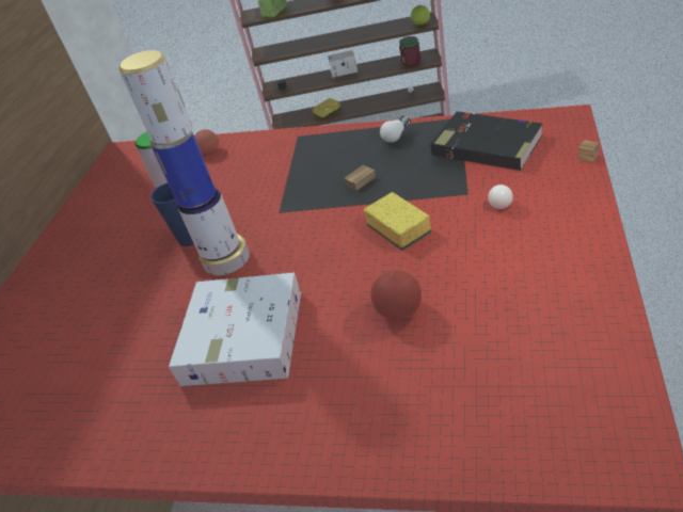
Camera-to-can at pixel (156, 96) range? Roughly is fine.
91 centimeters

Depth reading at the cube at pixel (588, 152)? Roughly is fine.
115 centimeters

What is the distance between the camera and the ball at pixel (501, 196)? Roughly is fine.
109 centimeters

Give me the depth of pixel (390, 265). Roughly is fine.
107 centimeters

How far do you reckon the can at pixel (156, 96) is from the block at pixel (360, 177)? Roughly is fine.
45 centimeters

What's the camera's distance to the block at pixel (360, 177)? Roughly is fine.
124 centimeters

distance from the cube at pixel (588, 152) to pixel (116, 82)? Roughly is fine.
184 centimeters

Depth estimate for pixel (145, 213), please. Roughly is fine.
132 centimeters

